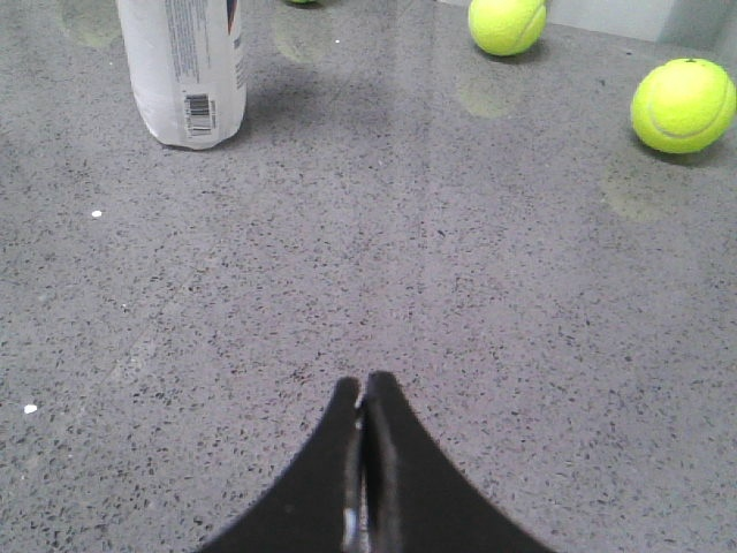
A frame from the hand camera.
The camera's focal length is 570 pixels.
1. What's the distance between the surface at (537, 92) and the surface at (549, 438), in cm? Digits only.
32.3
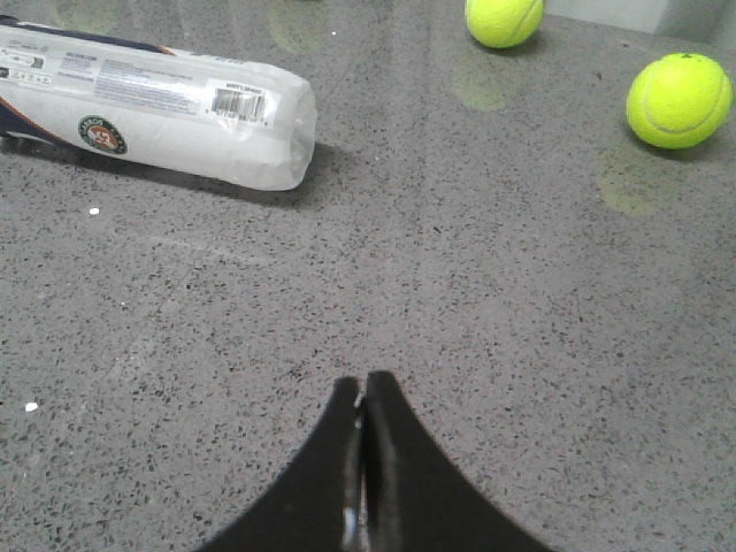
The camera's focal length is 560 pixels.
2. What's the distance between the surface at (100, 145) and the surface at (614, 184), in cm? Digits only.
33.9
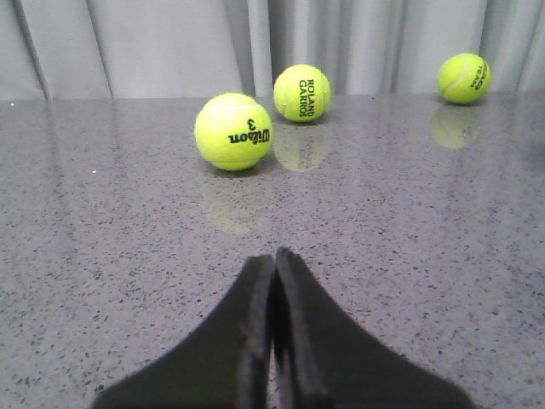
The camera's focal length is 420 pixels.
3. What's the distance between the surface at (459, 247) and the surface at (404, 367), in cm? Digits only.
22.3
